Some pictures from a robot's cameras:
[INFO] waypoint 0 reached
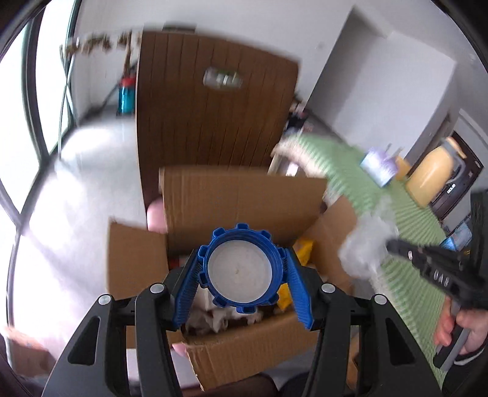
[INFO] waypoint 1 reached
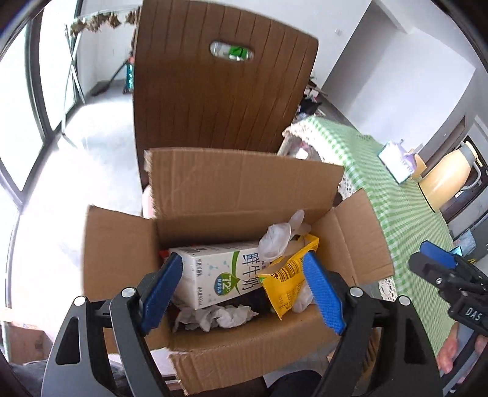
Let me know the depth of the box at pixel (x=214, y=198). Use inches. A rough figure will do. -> 9 in
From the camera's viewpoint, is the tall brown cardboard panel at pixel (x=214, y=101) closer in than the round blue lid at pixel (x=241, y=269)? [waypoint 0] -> no
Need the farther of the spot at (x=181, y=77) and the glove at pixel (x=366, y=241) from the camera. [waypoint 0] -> the spot at (x=181, y=77)
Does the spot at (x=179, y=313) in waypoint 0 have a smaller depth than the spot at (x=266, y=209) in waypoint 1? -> yes
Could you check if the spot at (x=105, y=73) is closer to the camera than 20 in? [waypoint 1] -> no
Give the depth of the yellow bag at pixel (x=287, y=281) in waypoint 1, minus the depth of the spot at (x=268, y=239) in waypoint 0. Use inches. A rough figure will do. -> 4 in
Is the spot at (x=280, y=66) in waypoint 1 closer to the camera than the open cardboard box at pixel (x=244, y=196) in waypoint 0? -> no
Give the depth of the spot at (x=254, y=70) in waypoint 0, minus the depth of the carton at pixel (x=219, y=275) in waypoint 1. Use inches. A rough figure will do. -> 5 in
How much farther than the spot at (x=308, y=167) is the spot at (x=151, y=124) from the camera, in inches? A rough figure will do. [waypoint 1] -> 3 in
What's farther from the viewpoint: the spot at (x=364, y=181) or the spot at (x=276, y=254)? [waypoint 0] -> the spot at (x=364, y=181)
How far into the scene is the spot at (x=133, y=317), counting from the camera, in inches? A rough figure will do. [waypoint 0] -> 2 in
